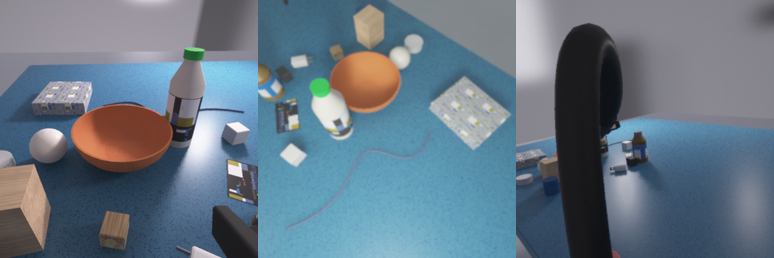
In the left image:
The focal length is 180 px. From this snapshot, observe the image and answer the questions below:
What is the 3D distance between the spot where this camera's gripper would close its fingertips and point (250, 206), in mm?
254

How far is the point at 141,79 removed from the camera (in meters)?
0.67

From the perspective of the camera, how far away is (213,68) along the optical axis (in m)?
0.81

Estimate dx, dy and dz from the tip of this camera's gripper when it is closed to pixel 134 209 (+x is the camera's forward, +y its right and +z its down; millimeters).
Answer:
(159, 23, 64)

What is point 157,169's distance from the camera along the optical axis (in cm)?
30.2

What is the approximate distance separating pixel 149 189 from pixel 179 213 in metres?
0.05

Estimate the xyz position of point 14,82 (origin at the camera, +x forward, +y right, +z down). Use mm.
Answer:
(613, -375, -151)

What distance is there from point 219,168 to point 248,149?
0.298 feet

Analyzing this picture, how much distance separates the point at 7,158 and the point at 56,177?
0.275ft

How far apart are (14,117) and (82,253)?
13.92 inches

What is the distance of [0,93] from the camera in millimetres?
2333

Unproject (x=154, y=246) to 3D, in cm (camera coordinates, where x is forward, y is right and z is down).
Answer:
(20.6, 2.9, 13.3)

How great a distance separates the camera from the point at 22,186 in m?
0.18

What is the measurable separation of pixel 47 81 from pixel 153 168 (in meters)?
0.51

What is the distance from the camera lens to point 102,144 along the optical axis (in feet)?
1.14

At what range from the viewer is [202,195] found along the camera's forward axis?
26.2cm

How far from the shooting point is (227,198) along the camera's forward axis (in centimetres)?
25.8

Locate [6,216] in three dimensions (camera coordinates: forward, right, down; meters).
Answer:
(0.161, -0.105, 0.075)

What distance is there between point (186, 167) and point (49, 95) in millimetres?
366

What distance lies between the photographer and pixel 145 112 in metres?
0.36
